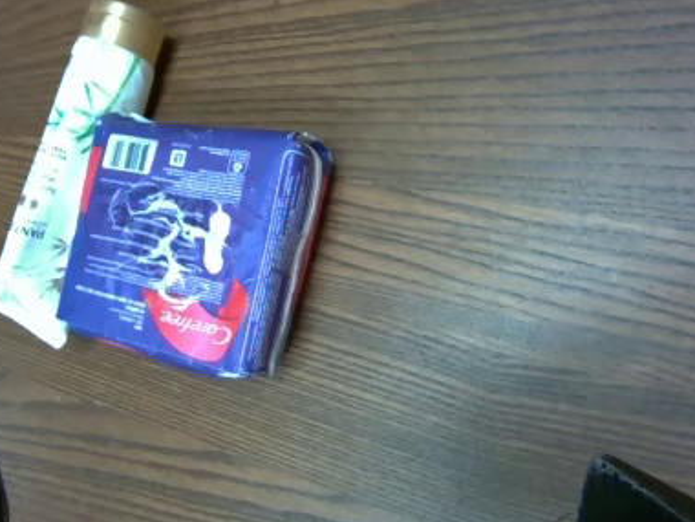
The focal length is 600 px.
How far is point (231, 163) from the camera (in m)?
0.288
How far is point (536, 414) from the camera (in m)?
0.277
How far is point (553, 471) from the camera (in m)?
0.272
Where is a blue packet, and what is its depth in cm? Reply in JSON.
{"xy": [189, 242], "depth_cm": 29.2}
